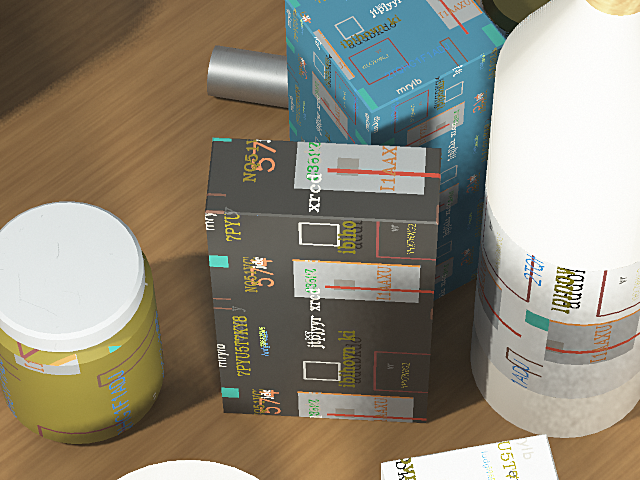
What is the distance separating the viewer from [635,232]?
0.988 meters

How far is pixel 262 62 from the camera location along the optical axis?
4.028 ft

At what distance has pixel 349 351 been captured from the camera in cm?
108.9

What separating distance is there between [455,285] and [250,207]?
211mm

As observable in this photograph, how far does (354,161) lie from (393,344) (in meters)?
0.110

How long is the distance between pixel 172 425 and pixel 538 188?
262 mm

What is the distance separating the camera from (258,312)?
1064 mm

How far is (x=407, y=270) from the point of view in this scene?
102.5 cm

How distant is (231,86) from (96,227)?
0.564 ft

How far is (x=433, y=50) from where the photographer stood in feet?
3.362

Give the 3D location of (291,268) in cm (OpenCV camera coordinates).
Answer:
(-1.2, 1.2, 103.0)

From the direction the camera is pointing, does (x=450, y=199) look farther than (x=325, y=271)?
Yes

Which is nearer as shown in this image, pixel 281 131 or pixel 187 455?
pixel 187 455

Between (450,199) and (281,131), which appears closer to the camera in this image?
(450,199)

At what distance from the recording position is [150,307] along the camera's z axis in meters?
1.086

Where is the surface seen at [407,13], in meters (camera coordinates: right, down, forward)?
(0.038, -0.099, 1.035)

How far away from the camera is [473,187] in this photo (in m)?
1.111

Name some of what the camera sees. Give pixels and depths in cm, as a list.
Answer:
- box (323,277): 103.5 cm
